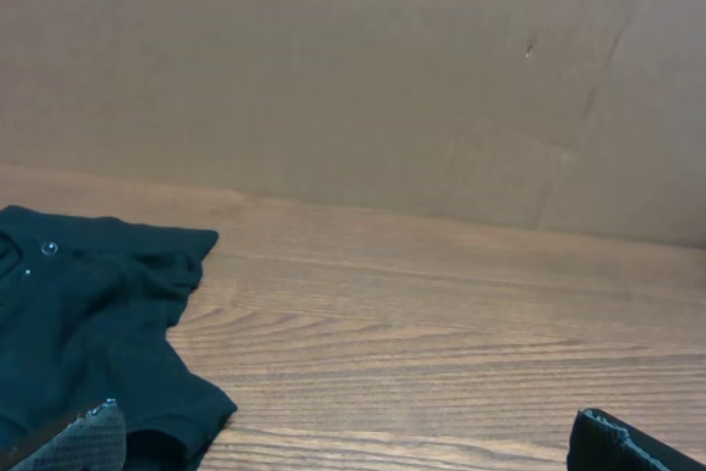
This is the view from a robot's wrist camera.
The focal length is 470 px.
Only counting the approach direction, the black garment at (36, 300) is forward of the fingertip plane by 0.218 m.
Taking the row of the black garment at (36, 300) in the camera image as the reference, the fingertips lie below it.
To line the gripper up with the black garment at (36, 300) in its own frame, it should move 0.228 m left and 0.102 m down.
